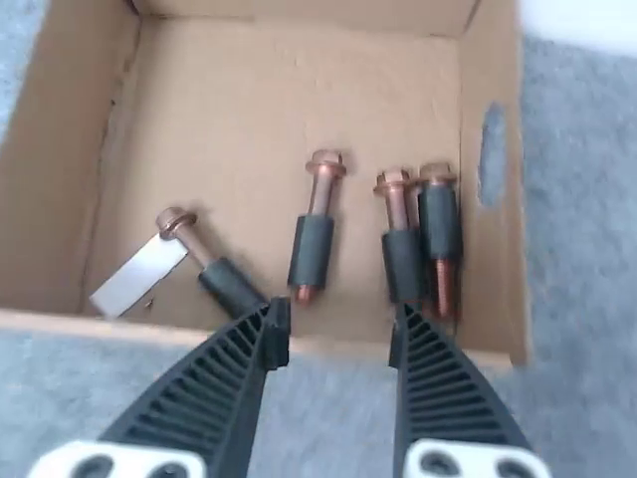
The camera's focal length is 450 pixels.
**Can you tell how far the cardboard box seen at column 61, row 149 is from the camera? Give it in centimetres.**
19.8

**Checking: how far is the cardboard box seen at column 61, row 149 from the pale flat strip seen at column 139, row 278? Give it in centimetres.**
6.7

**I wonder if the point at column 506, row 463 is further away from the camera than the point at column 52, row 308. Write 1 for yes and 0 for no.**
0

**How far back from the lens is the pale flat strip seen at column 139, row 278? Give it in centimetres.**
22.0

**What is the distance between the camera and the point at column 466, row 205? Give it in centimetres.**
21.7

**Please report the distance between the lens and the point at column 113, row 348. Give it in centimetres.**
21.4

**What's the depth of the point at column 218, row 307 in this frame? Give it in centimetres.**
21.7

